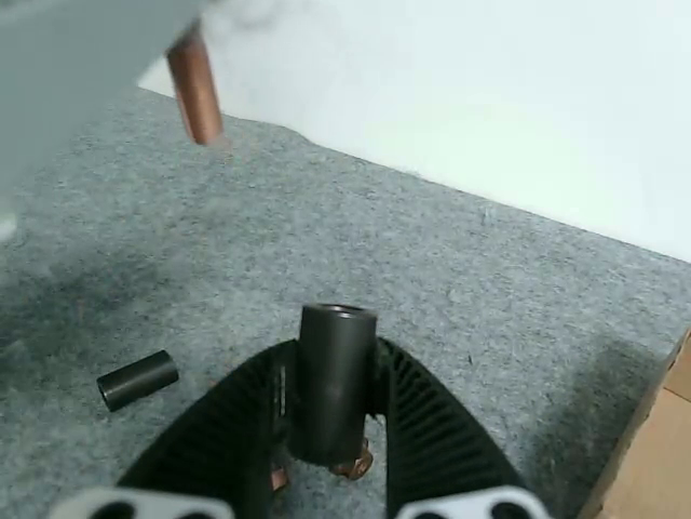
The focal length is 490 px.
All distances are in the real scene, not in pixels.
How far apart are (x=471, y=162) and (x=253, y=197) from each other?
20.0 centimetres

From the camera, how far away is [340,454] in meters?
0.118

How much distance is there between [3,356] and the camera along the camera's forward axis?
0.815ft

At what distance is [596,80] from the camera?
37.3 centimetres

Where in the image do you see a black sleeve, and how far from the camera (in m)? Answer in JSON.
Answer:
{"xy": [333, 373], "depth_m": 0.119}

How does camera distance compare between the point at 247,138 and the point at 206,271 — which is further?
the point at 247,138

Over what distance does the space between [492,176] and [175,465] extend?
0.411 meters

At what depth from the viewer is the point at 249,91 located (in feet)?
1.713

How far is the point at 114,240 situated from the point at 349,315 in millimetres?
274

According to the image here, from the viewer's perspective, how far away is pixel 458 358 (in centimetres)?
28.4

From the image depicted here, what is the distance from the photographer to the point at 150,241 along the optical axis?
0.341 meters

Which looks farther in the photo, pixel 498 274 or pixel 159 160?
pixel 159 160

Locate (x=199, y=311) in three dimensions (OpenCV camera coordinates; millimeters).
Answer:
(-95, 31, 290)

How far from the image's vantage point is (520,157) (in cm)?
42.6

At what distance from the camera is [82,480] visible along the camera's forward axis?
0.203 m

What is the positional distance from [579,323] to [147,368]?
0.263 metres

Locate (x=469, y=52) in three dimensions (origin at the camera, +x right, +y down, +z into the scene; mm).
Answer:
(91, -172, 405)
